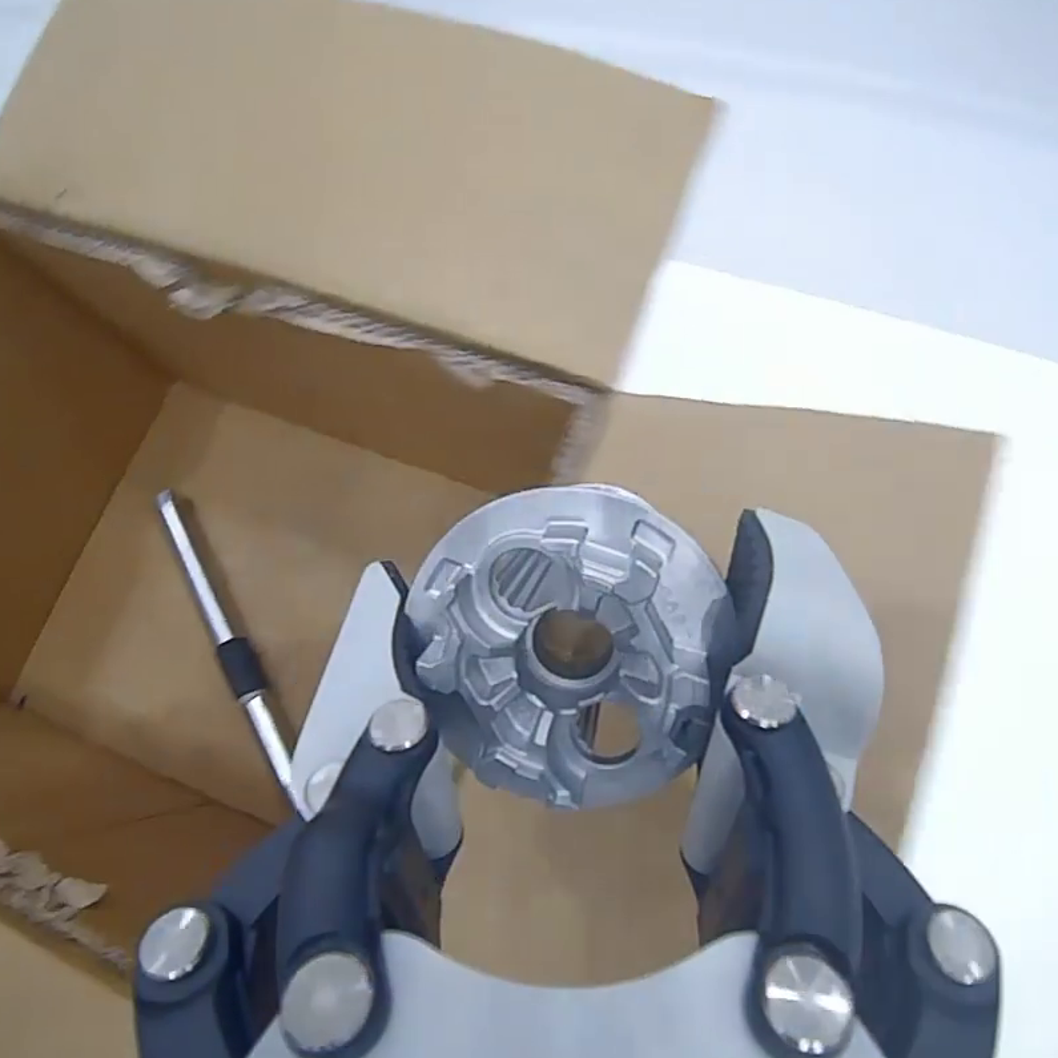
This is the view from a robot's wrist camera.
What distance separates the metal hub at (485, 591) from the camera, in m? The metal hub at (485, 591) sits about 0.113 meters away.
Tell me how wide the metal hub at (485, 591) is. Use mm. Probably around 51 millimeters.
